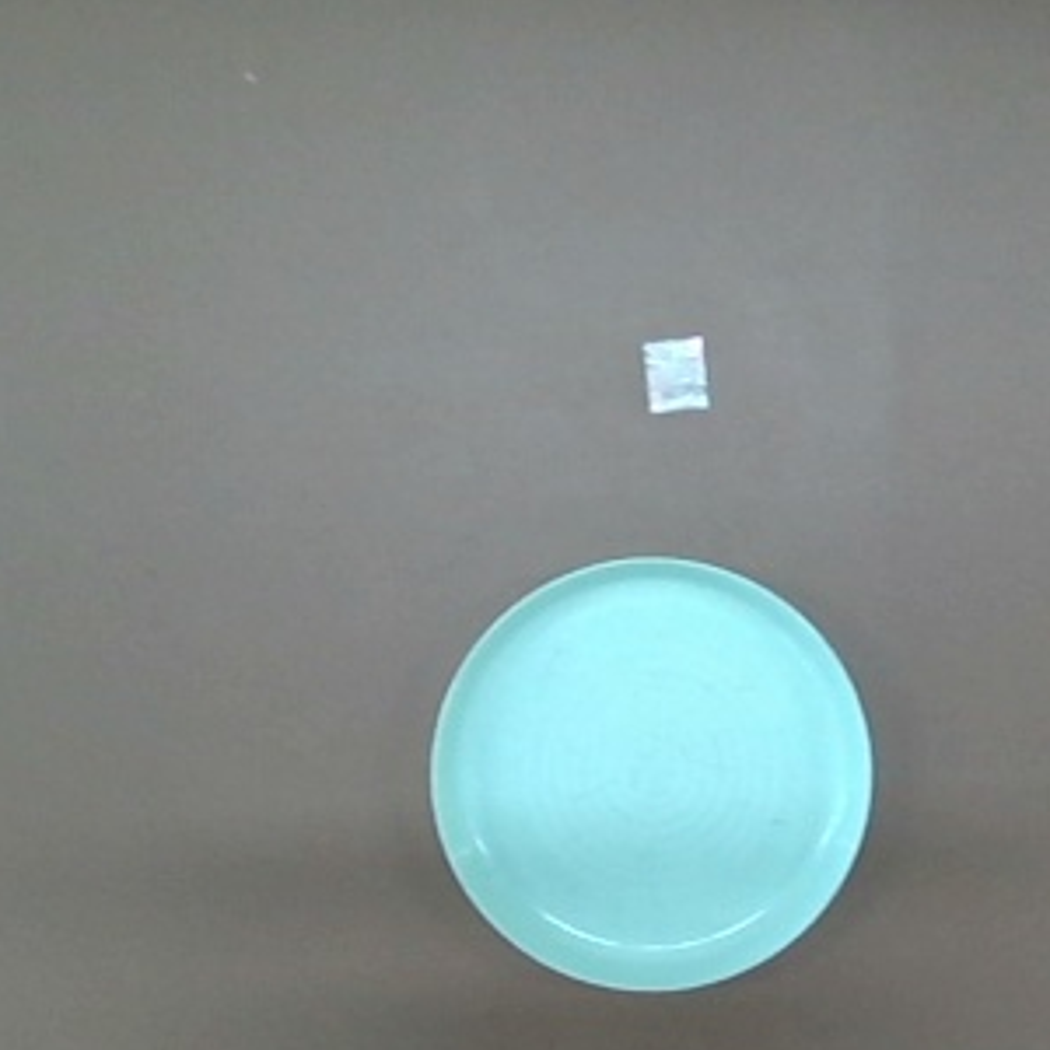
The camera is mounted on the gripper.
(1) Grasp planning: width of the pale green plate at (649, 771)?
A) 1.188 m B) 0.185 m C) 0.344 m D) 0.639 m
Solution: B
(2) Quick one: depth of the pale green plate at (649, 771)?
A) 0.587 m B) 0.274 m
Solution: A
